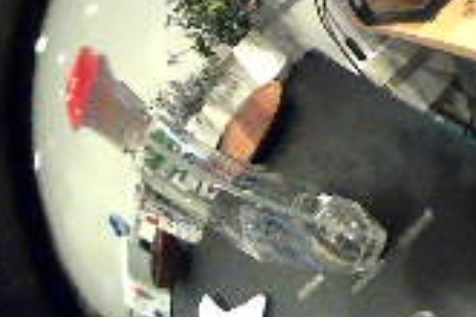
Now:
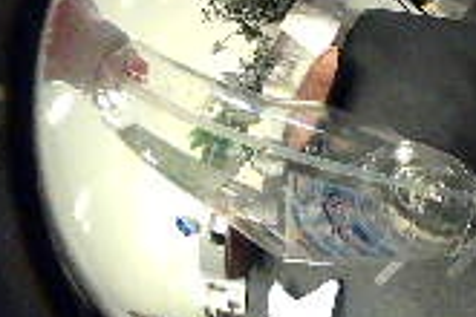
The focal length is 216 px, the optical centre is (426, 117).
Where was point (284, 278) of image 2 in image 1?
[213, 291]
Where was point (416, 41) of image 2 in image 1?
[348, 97]
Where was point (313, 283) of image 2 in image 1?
[241, 297]
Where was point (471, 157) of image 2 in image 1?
[375, 202]
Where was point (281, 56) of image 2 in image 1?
[226, 75]
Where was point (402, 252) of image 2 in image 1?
[319, 262]
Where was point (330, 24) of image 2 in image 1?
[277, 58]
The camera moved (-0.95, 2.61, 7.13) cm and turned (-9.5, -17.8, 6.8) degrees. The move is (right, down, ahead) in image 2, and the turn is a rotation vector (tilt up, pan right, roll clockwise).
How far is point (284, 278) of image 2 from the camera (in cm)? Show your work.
Match in image 1: (213, 291)
Lens distortion: too large to triangulate
Depth ≈ 29.9 cm
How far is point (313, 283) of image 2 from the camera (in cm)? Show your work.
Match in image 1: (241, 297)
Lens distortion: too large to triangulate
Depth ≈ 24.1 cm
